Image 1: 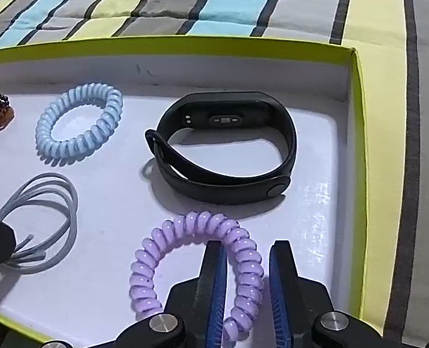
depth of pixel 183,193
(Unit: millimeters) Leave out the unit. 155
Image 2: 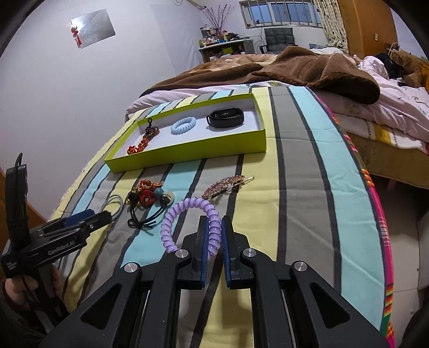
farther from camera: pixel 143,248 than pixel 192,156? no
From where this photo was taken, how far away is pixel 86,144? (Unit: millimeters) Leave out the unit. 1037
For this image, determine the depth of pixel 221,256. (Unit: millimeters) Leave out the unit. 132
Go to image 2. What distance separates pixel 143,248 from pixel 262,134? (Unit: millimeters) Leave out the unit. 190
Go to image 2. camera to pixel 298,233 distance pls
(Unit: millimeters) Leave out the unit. 125
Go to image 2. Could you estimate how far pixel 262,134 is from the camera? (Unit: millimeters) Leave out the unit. 191
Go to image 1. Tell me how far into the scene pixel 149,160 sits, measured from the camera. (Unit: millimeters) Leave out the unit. 173
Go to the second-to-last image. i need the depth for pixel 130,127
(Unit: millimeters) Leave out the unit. 187
